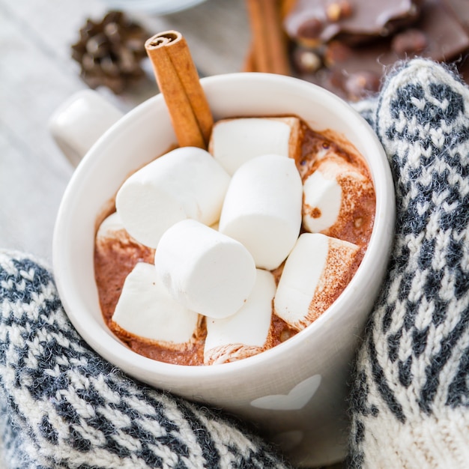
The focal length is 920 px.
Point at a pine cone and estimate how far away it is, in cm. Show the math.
Position in the image: (111, 52)
Edges: (103, 85), (119, 11)
Span in pixels = √((119 - 103)² + (85 - 11)²) = 76 px
Actual span ≈ 3.1 cm
Distance = focal length · actual span / span in pixels = 920 · 3.1 / 76 = 37.5 cm
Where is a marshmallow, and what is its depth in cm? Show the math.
Position in the image: (264, 208)
Edges: (262, 267), (267, 156)
Span in pixels = √((267 - 262)² + (267 - 156)²) = 111 px
Actual span ≈ 2.9 cm
Distance = focal length · actual span / span in pixels = 920 · 2.9 / 111 = 24.0 cm
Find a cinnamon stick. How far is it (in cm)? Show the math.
Position in the image: (180, 88)
Edges: (161, 32), (201, 147)
Span in pixels = √((201 - 161)² + (147 - 32)²) = 122 px
Actual span ≈ 3.4 cm
Distance = focal length · actual span / span in pixels = 920 · 3.4 / 122 = 25.6 cm
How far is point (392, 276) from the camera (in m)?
0.235
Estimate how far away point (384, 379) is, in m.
0.236
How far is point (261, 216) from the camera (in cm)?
23.9
